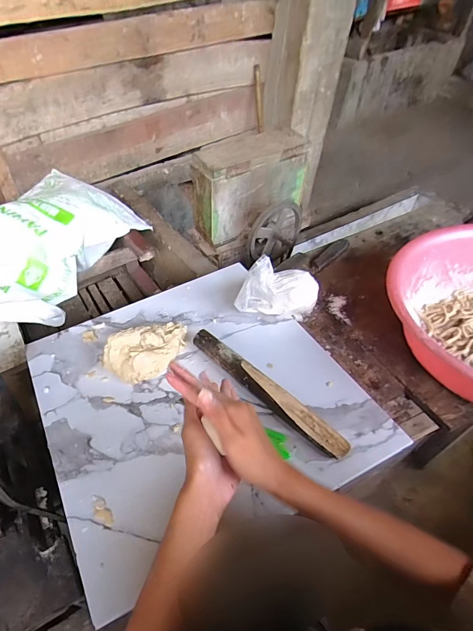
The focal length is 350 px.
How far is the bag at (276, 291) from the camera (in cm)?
66.0
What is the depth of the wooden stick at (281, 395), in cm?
57.4
